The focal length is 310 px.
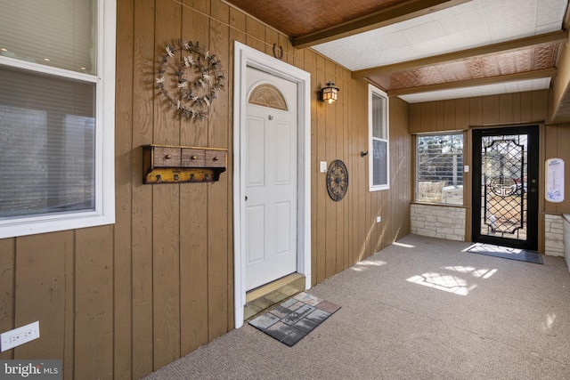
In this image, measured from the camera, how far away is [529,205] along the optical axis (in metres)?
4.82

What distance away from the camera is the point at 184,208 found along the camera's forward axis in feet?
6.96

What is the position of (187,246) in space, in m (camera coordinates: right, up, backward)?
(-0.68, -0.40, -2.14)

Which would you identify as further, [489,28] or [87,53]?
[489,28]

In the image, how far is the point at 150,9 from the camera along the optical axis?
1897mm

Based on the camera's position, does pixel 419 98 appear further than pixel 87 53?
Yes

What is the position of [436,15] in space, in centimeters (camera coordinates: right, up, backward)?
(126, 145, -254)

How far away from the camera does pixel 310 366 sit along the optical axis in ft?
6.71

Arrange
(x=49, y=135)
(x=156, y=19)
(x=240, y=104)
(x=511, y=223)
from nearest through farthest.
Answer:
(x=49, y=135) < (x=156, y=19) < (x=240, y=104) < (x=511, y=223)

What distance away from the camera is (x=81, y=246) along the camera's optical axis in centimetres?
165

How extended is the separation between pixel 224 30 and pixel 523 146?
4999 mm

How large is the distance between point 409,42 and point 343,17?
929mm

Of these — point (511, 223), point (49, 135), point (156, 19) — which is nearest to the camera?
point (49, 135)

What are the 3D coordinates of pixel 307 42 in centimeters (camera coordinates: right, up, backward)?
(21, 140, -290)

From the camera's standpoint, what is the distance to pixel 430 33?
2859 millimetres

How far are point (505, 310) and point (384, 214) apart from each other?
2.25 metres

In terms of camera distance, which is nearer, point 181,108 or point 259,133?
point 181,108

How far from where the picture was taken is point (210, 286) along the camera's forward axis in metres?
2.30

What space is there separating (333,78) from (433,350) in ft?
9.55

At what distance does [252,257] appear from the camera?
2.83m

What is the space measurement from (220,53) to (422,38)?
199cm

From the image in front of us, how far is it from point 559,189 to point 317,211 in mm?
3848

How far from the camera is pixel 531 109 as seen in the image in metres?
4.71
